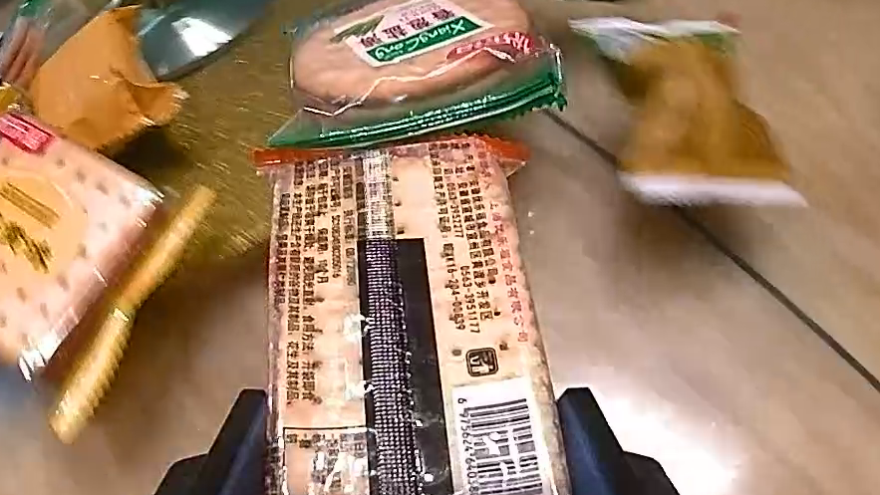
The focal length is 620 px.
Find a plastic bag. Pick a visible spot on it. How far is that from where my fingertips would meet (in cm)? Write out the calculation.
Where the fingertips would meet: at (421, 412), depth ≈ 12.9 cm
Plastic bag: at (409, 62), depth ≈ 15.8 cm
Ahead = object depth − fingertip depth = 15.8 − 12.9 = 2.9 cm
Right of the fingertips ≈ -0.3 cm
Down from the fingertips ≈ -8.5 cm
Distance = √(ahead² + right² + down²) = √(2.9² + (-0.3)² + (-8.5)²) = 9.0 cm
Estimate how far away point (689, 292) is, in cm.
16.4
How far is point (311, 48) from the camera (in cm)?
17.4
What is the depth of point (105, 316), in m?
0.150
